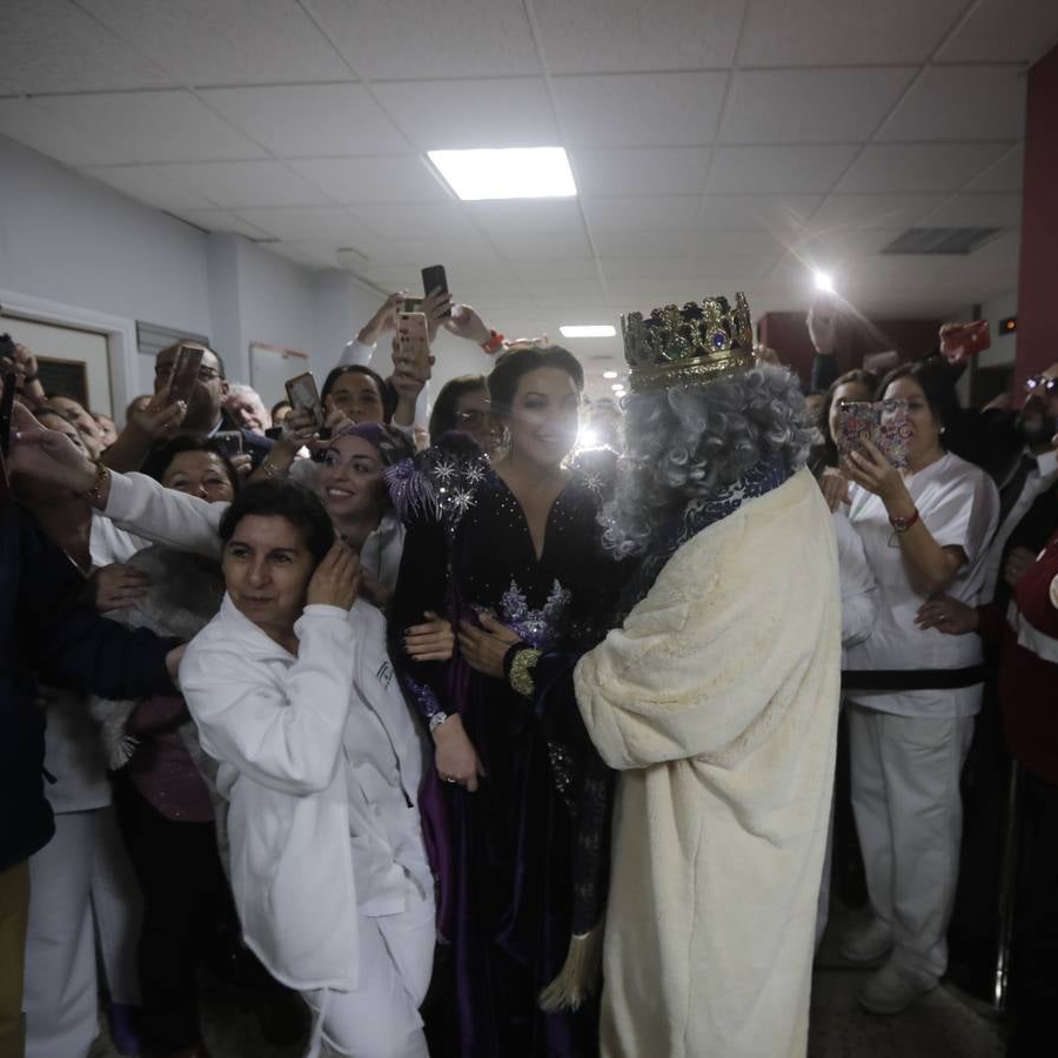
Please report the distance between the lens and the woman wearing eyeglasses @ (910, 680). Answer in m.
2.02 meters or so.
Farther one, the white trousers @ (909, 827) or the white sleeve @ (275, 714)?
The white trousers is further.
How much larger is the depth of the point at (107, 732) than that of the gold crown @ (688, 343)? Answer in m.
0.25 meters farther.
